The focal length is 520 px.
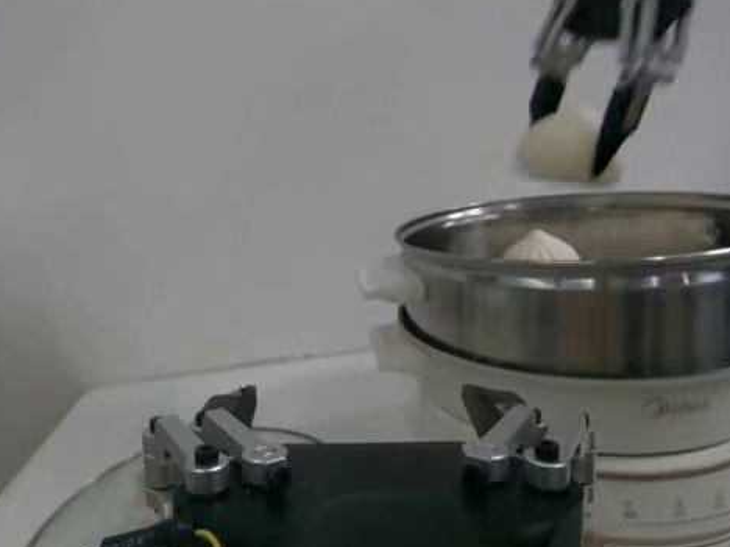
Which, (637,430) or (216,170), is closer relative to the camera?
(637,430)

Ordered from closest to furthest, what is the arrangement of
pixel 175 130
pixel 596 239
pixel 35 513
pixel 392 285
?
1. pixel 392 285
2. pixel 35 513
3. pixel 596 239
4. pixel 175 130

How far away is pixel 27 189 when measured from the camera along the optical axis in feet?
2.073

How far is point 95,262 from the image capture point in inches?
26.36

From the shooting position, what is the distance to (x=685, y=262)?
0.297 m

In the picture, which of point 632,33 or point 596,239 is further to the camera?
point 596,239

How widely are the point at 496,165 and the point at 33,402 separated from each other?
73.9 cm

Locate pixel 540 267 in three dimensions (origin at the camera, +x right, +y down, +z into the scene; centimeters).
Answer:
(10.3, -0.4, 31.0)

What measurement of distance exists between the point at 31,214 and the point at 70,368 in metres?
0.221

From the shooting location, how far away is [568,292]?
0.307m

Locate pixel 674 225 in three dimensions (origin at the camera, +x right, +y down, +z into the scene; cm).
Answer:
(28.7, -4.5, 49.6)

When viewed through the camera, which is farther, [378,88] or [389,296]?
[378,88]

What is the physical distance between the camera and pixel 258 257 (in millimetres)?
706

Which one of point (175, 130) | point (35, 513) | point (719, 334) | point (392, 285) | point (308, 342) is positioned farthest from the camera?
point (308, 342)

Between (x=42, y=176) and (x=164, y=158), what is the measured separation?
0.157 m

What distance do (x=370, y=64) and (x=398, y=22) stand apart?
2.47 inches

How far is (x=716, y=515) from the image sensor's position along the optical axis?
0.335m

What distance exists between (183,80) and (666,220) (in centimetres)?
56.4

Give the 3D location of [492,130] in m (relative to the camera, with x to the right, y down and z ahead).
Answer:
(0.173, -0.196, 0.719)

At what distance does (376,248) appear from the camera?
73.2 cm

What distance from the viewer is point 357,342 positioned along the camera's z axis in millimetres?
760

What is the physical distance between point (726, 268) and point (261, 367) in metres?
0.575

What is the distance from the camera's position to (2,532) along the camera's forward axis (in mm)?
428
